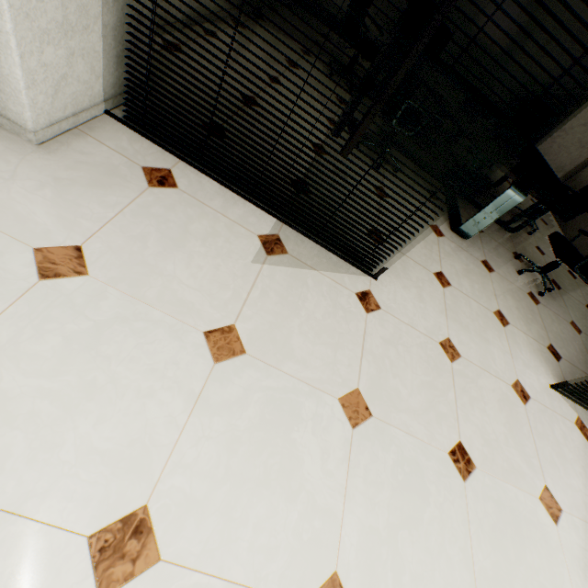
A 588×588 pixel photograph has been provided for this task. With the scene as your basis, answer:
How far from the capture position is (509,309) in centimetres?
299

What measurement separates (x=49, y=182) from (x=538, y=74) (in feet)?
25.6

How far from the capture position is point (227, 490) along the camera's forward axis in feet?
3.55

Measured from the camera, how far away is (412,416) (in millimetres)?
1674

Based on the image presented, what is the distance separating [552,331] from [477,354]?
166 cm

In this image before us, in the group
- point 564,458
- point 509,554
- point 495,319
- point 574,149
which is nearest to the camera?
point 509,554

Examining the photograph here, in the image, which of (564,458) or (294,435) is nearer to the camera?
(294,435)

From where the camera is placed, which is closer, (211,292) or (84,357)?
(84,357)

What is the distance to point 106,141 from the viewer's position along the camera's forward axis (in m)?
1.65

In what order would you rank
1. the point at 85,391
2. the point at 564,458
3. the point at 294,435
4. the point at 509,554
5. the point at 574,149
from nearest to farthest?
1. the point at 85,391
2. the point at 294,435
3. the point at 509,554
4. the point at 564,458
5. the point at 574,149

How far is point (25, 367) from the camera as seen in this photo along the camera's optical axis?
3.26ft

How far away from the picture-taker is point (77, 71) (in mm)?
1444

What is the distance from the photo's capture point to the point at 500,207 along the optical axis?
2947 mm

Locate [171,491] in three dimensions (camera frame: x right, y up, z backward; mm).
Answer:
(-420, -674, -1006)

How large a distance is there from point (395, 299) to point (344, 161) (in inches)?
62.8

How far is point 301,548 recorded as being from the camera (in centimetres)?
110

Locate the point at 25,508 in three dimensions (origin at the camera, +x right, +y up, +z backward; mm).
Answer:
(-764, -610, -835)

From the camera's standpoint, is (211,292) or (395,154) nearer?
(211,292)

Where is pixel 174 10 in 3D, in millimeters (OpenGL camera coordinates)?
(-1035, 2446, -2537)

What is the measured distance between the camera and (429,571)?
50.2 inches

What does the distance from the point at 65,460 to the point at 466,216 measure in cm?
438

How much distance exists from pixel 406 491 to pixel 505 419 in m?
1.13

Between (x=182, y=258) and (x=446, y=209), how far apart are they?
10.8ft
